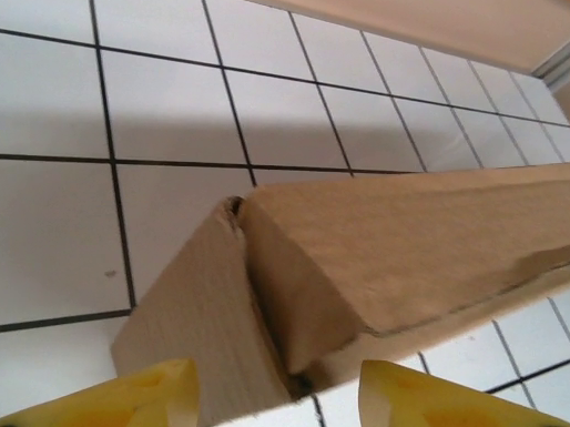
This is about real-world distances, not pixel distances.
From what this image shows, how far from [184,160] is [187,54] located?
4.19 inches

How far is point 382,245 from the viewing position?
115 mm

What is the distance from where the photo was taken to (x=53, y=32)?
11.97 inches

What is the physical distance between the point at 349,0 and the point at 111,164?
376 mm

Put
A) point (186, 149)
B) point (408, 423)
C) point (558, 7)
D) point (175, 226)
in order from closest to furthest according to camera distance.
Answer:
point (408, 423)
point (175, 226)
point (186, 149)
point (558, 7)

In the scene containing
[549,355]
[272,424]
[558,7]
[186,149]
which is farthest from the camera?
[558,7]

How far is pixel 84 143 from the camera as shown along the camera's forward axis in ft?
0.903

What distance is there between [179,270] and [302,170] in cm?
23.0

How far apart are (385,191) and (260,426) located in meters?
0.171

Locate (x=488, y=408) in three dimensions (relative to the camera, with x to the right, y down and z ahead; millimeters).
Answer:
(33, 32, 71)

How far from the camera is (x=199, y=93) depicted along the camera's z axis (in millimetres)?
344

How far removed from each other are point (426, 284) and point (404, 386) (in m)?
0.037

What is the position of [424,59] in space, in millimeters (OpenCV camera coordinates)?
(175, -194, 560)

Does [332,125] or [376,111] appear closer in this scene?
[332,125]

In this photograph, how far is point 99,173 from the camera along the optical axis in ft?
0.885

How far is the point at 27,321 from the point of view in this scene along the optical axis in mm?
212

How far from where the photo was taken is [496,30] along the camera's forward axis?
0.648 meters

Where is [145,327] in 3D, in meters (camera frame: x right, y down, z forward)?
(-0.056, 0.046, 0.174)

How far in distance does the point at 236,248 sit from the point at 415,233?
0.051 m

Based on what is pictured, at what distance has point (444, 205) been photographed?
5.65 inches

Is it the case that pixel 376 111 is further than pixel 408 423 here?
Yes

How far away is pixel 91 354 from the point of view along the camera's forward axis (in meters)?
0.219

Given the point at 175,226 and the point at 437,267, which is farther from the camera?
the point at 175,226
